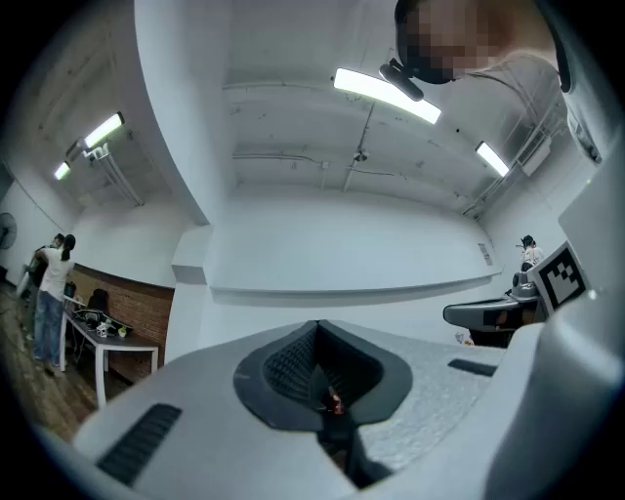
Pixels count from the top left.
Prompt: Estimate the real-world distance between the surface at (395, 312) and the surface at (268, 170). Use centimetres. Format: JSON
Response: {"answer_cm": 266}

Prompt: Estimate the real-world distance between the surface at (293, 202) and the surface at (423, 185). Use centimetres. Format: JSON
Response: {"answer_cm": 238}

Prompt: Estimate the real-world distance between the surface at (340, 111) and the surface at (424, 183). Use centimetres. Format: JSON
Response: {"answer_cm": 190}

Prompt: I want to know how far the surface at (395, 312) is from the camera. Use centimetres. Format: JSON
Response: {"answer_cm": 161}

